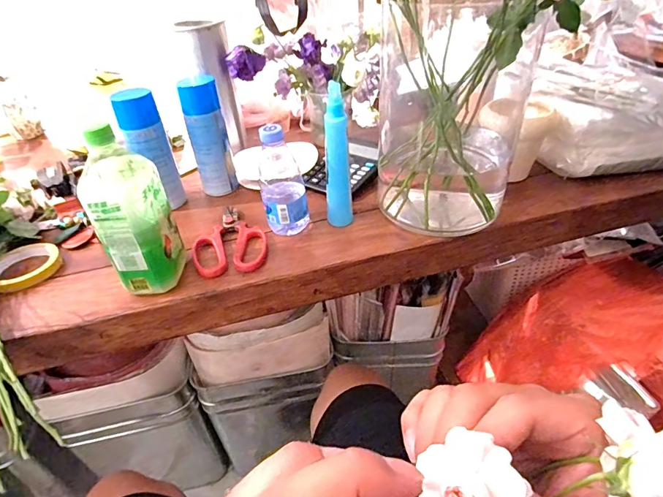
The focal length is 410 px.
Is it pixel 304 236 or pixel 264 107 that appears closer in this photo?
pixel 304 236

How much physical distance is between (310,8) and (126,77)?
1.590ft

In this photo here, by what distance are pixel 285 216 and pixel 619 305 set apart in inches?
35.92

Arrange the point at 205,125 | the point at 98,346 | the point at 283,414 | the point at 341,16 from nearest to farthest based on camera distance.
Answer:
the point at 98,346
the point at 205,125
the point at 341,16
the point at 283,414

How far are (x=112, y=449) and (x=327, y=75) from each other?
97.1cm

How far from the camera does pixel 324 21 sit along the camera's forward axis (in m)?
1.022

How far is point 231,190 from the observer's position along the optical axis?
2.414ft

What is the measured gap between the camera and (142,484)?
666 mm

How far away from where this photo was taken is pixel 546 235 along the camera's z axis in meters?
0.658

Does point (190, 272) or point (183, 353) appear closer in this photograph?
point (190, 272)

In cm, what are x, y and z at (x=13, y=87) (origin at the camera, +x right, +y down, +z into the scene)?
(-76.5, -38.7, 95.9)

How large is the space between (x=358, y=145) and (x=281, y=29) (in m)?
0.479

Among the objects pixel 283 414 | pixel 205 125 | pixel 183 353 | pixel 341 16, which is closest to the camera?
pixel 205 125

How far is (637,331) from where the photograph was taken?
3.250 feet

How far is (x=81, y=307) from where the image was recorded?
52.9 centimetres

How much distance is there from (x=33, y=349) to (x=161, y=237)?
21.7cm

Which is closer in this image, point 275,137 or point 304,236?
point 275,137

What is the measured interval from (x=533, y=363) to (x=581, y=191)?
52.6cm

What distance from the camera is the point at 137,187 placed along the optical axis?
456 millimetres

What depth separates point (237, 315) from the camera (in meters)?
0.570

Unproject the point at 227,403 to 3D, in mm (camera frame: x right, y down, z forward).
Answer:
(-219, 324, 851)

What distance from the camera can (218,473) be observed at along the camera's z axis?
3.513 ft

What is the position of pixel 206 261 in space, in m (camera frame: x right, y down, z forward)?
(-0.182, 0.019, 0.587)
